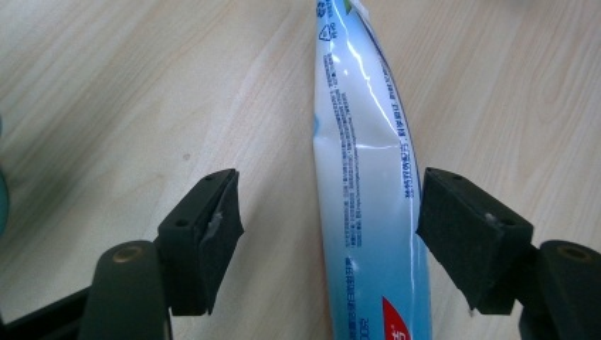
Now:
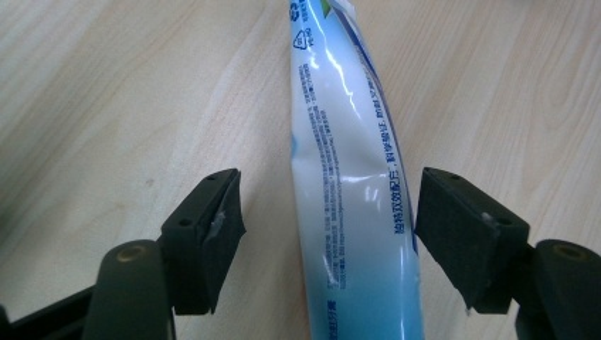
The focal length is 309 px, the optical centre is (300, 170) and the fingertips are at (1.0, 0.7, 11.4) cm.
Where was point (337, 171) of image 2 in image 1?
[354, 146]
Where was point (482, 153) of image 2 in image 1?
[482, 142]
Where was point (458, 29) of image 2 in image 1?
[460, 32]
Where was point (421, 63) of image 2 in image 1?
[427, 61]
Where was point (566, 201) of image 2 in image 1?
[558, 188]
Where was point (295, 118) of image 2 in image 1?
[318, 100]
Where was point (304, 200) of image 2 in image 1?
[324, 173]
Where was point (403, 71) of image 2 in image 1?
[410, 68]
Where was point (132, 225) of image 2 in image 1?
[170, 194]
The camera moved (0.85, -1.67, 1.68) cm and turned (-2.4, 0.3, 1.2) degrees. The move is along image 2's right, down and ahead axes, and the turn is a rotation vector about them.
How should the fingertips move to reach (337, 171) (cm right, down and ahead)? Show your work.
Same point in image 1: (354, 146)
Lens distortion: small
With the camera's turn undone = (354, 146) rotated by (2.4, -0.3, -1.2) degrees = (352, 132)
Shift in y = 132 - 171 = -39 px
Pixels from centre = 132 - 170 = -38 px
Depth = (focal length * move down - pixels from centre * move ahead) / shift = (309 * (-1.67) - (-38) * 1.68) / (-39) = (-516.03 - (-63.84)) / (-39) = -452.19 / (-39) = 11.6 cm
Right of the camera = (x - centre x) * depth / focal length = (337 - 300) * 11.6 / 309 = 1.4 cm
Down from the camera = (y - centre y) * depth / focal length = (171 - 170) * 11.6 / 309 = 0.0 cm
From the fingertips = (right, down, depth) - fingertips = (1.4, 0.0, 11.6) - (1.0, 0.7, 11.4) = (0.4, -0.7, 0.2) cm
Between the fingers? yes
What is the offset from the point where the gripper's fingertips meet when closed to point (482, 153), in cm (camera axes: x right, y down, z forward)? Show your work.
Same point in image 1: (482, 142)
Lens distortion: small
With the camera's turn undone = (482, 142) rotated by (2.4, -0.3, -1.2) degrees = (480, 125)
Shift in y = 125 - 153 = -28 px
Pixels from centre = 125 - 170 = -45 px
Depth = (focal length * move down - pixels from centre * move ahead) / shift = (309 * (-1.67) - (-45) * 1.68) / (-28) = (-516.03 - (-75.6)) / (-28) = -440.43 / (-28) = 15.7 cm
Right of the camera = (x - centre x) * depth / focal length = (482 - 300) * 15.7 / 309 = 9.2 cm
Down from the camera = (y - centre y) * depth / focal length = (153 - 170) * 15.7 / 309 = -0.9 cm
From the fingertips = (right, down, depth) - fingertips = (9.2, -0.9, 15.7) - (1.0, 0.7, 11.4) = (8.2, -1.6, 4.3) cm
Between the fingers? no
